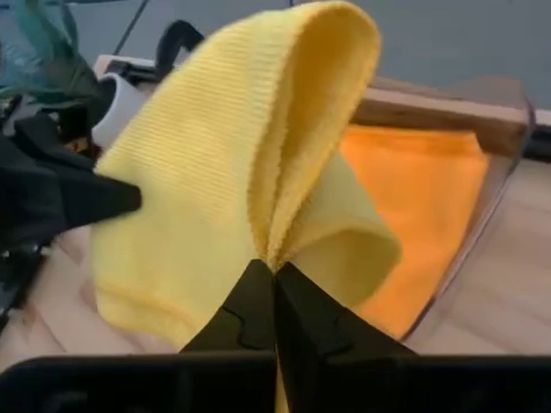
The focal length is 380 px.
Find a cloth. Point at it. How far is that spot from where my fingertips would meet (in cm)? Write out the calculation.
Where the fingertips would meet: pixel (278, 274), depth ≈ 10.9 cm
Cloth: pixel (420, 168), depth ≈ 28.8 cm
Forward = object depth − fingertip depth = 28.8 − 10.9 = 17.9 cm
Right of the fingertips ≈ 12.8 cm
Down from the fingertips ≈ -5.1 cm
Straight-line distance = √(forward² + right² + down²) = √(17.9² + 12.8² + (-5.1)²) = 22.6 cm
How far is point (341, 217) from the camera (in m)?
0.112
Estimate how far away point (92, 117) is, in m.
0.522
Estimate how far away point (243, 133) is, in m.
0.116
